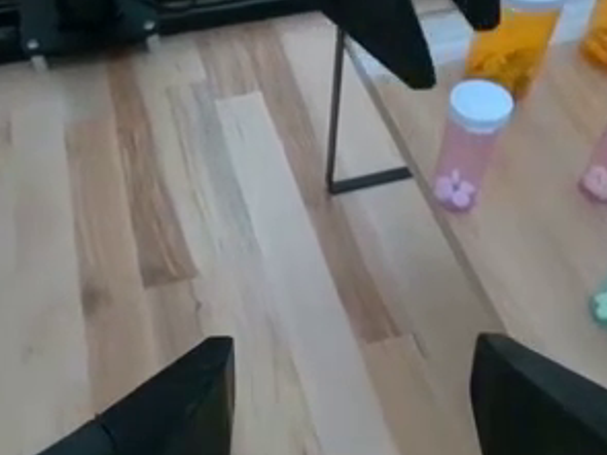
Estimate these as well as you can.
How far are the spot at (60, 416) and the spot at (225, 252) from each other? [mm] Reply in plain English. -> Best guess: 160 millimetres.
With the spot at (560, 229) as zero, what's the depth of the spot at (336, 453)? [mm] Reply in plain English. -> 77 millimetres farther.
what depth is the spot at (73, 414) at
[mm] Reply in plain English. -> 410 millimetres or so.
